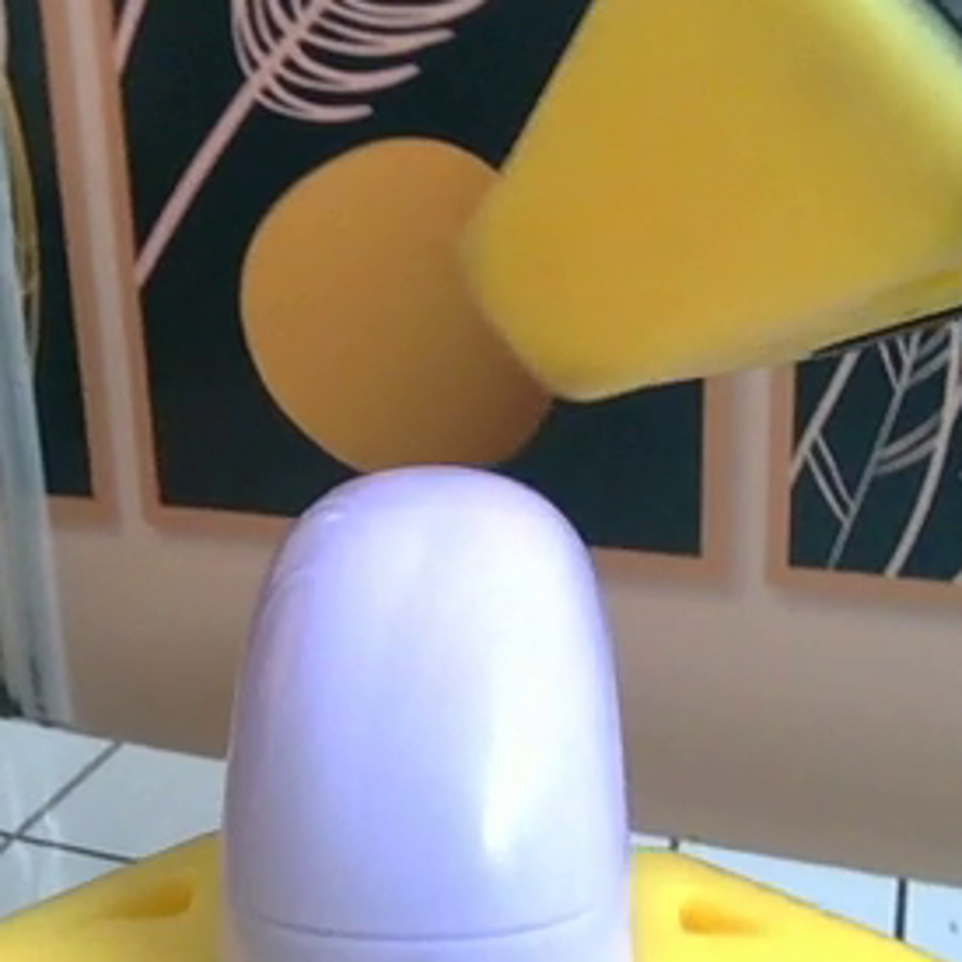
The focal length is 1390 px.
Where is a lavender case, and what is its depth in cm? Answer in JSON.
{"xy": [421, 858], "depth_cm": 6.0}
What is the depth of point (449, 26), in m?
0.657
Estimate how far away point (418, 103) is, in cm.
67.3
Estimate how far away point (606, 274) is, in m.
0.099
